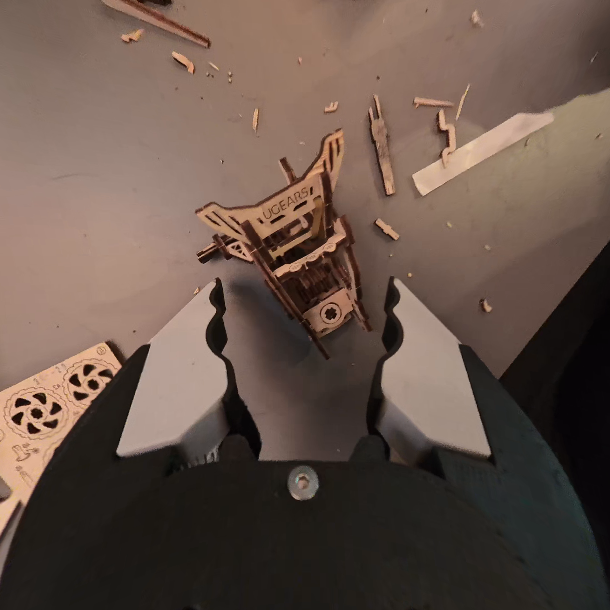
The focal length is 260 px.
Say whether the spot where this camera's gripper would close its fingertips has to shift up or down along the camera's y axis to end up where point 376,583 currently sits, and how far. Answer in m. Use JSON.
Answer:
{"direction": "down", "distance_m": 0.057}

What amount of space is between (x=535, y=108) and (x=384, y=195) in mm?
117

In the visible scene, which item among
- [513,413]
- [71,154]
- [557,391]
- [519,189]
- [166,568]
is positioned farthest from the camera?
[557,391]

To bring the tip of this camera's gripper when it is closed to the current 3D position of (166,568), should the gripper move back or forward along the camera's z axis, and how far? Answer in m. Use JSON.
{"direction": "back", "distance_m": 0.112}

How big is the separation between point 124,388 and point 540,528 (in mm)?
99

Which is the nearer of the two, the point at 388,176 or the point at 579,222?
the point at 388,176

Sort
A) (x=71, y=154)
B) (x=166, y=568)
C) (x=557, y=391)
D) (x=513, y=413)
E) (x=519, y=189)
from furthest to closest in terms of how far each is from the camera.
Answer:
(x=557, y=391) > (x=519, y=189) > (x=71, y=154) > (x=513, y=413) > (x=166, y=568)

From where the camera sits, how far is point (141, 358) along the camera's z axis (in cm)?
8.2

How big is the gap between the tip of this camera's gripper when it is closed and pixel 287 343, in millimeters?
47

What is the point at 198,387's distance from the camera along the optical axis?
7.2cm

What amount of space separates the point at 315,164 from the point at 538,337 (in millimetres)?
214

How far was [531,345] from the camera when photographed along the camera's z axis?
196mm

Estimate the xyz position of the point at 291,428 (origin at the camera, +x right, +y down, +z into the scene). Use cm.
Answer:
(-1.0, 8.7, 18.0)

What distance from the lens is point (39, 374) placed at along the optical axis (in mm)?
149

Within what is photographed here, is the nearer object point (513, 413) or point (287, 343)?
point (513, 413)

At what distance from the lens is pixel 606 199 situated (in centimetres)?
18.5

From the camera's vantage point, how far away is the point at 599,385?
194mm

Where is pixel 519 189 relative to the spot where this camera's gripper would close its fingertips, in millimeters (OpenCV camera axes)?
(147, -64, 24)

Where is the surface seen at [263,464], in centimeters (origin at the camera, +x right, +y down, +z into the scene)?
(-0.9, 3.3, 5.2)

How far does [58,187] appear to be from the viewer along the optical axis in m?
0.141

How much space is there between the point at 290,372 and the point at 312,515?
0.130 meters

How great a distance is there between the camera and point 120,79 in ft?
0.452

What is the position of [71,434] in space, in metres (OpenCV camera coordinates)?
(-0.056, 0.031, 0.061)

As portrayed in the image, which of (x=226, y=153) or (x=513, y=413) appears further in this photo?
(x=226, y=153)

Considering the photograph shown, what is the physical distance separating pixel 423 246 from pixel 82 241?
210 mm

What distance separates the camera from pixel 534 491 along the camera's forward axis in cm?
5.1

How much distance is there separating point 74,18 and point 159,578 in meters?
0.231
